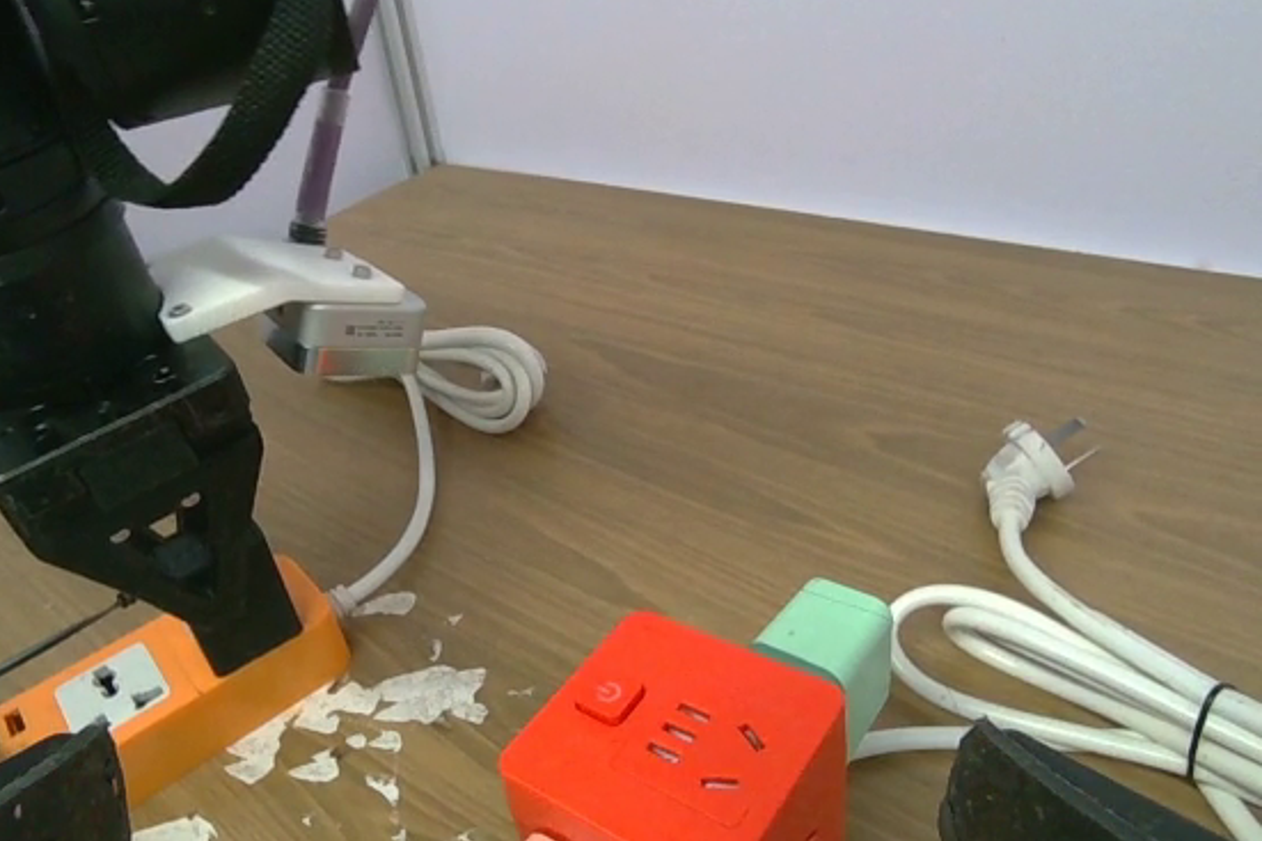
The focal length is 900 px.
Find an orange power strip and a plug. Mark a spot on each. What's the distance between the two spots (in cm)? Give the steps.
Orange power strip: pixel (175, 713), depth ≈ 31.1 cm
Plug: pixel (1029, 473), depth ≈ 34.7 cm
Gap across the image ≈ 32.9 cm
Depth gap = 34.7 - 31.1 = 3.6 cm
Distance = sqrt(gap across the image^2 + depth gap^2) = sqrt(32.9^2 + 3.6^2) = 33.1 cm
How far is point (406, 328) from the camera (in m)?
0.279
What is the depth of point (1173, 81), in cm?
47.1
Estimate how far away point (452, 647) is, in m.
0.353
